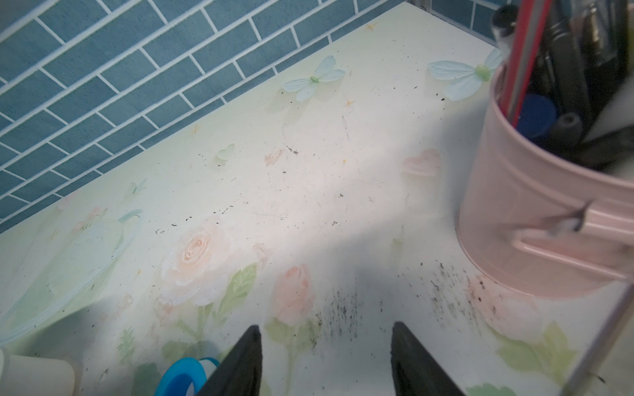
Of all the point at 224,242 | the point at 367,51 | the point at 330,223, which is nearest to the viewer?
the point at 330,223

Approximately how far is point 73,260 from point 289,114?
428mm

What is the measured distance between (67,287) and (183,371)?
0.313 metres

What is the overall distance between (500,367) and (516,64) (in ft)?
0.531

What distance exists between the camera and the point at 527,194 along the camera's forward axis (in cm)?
9.5

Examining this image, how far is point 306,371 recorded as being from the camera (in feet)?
0.577

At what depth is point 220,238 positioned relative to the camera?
0.922ft

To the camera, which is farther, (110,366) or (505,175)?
(110,366)

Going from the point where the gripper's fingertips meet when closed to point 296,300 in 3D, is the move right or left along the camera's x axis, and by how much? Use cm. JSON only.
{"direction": "left", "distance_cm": 2.2}

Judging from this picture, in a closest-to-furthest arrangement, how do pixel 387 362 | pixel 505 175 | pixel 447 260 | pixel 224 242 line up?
1. pixel 505 175
2. pixel 387 362
3. pixel 447 260
4. pixel 224 242

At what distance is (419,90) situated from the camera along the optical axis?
0.959 ft

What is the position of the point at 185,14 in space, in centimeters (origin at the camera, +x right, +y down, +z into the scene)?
(-22.4, -29.7, 37.2)

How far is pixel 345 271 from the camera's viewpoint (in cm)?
20.5

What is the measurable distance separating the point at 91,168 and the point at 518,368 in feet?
2.570

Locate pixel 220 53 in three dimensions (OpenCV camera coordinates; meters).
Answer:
(-0.188, -0.268, 0.421)

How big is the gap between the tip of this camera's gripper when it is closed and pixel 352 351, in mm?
97

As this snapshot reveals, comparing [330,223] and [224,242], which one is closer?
[330,223]

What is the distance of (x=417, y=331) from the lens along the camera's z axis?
16.4 cm

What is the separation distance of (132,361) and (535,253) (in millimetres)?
354

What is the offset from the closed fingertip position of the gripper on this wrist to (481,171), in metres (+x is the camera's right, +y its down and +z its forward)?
(0.088, -0.068, 0.026)

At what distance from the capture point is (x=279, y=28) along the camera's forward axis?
42.2 cm

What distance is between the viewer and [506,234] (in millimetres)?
120

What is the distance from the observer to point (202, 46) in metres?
0.406

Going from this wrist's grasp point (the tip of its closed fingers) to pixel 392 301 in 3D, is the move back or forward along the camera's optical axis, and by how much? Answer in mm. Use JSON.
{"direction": "forward", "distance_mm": 85}

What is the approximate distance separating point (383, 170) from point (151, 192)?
15.72 inches

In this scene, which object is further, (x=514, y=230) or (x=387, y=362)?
(x=387, y=362)

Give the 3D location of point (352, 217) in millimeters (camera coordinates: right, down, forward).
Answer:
(34, 13, 231)
